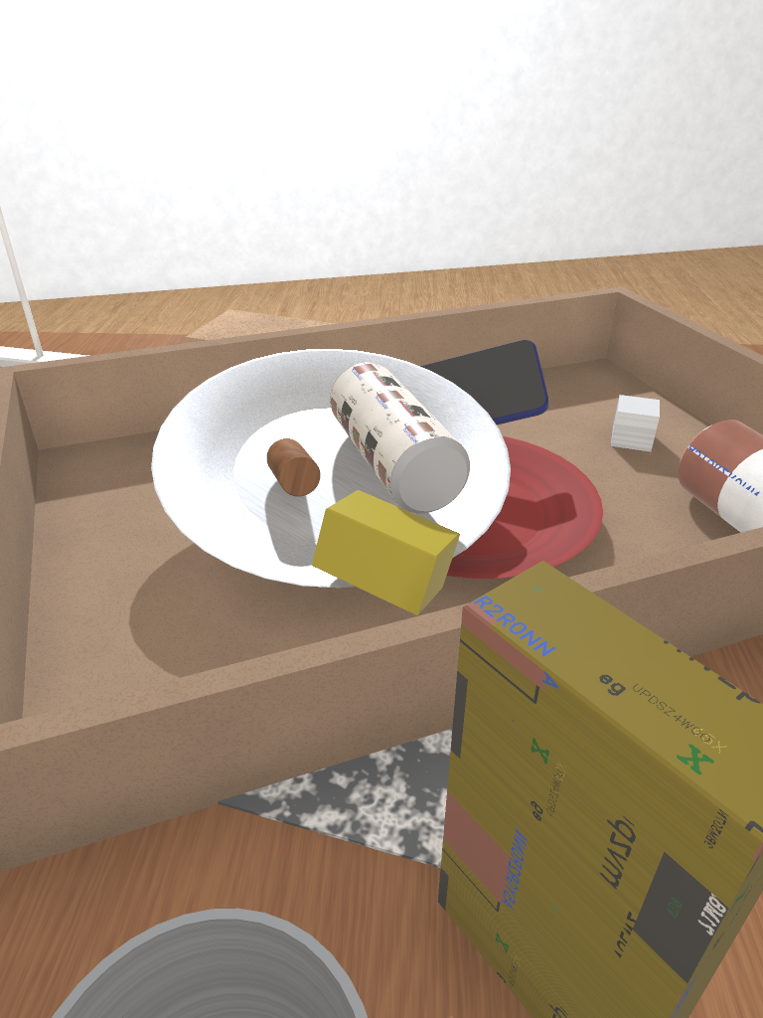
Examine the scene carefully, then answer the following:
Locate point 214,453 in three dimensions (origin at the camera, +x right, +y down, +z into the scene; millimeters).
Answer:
(-120, -39, 511)

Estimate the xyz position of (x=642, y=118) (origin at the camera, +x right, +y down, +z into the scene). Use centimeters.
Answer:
(134.3, -200.9, 367.7)

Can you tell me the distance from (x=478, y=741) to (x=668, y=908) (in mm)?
68

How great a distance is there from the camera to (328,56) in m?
3.193

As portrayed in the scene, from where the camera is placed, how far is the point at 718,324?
317.2 centimetres

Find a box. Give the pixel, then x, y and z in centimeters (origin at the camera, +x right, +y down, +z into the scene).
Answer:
(384, 551), at (0.2, 2.3, 38.2)

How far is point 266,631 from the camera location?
432 mm

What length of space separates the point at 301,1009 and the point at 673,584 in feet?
0.856

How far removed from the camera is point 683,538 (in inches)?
20.00

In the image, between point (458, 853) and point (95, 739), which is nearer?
point (458, 853)

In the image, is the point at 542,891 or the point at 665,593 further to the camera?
the point at 665,593

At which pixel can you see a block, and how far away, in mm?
(635, 423), 598 mm

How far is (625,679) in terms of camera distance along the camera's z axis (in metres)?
0.182

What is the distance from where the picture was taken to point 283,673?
0.310 meters

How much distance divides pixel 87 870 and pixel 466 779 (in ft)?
0.615

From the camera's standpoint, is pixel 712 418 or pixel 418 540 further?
pixel 712 418

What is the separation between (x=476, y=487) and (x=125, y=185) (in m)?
3.391

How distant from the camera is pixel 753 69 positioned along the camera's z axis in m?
3.672

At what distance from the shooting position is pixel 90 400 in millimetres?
605
